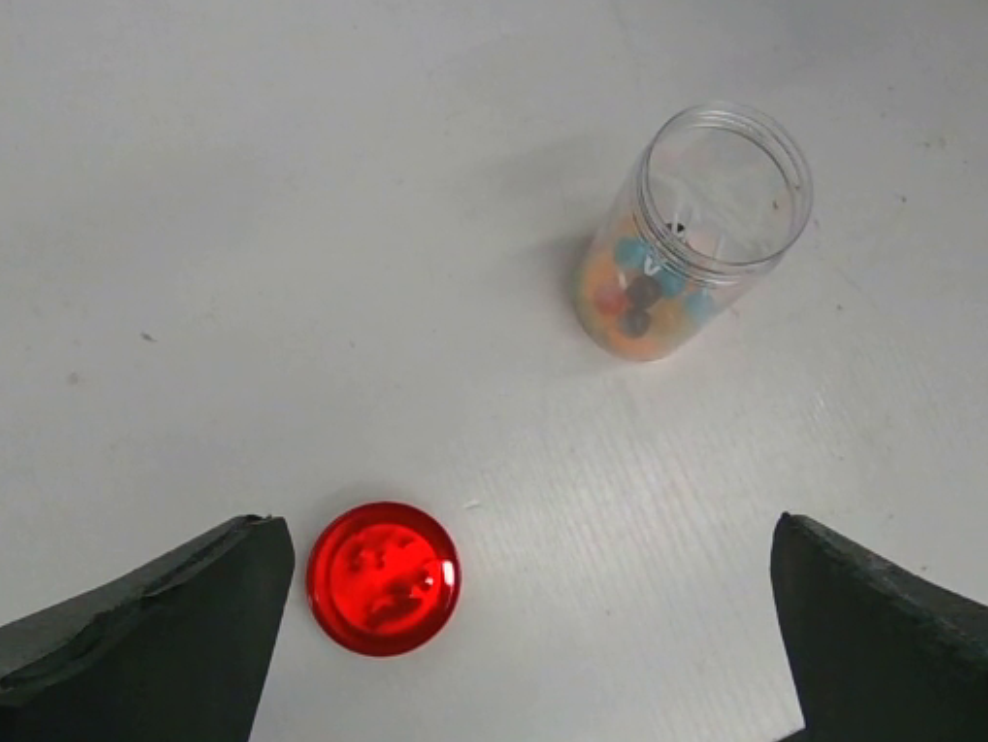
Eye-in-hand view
the red lid seen at [381, 570] offset from gripper (L/R) (centimetres; positive means left): 6.4
TCP advance needed to reach the red lid seen at [381, 570] (centimetres): 10.4
